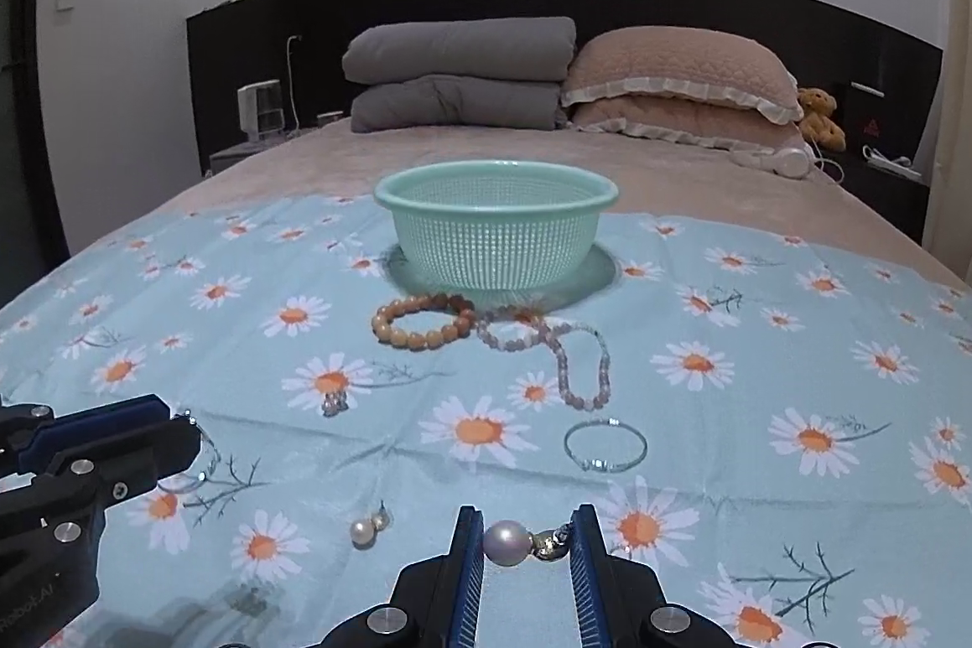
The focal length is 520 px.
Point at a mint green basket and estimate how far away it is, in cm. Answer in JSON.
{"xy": [488, 224], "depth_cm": 34.4}
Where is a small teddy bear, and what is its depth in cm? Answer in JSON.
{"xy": [819, 129], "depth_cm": 130.6}
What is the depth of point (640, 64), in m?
1.148
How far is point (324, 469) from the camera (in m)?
0.256
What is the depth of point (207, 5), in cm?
144.8
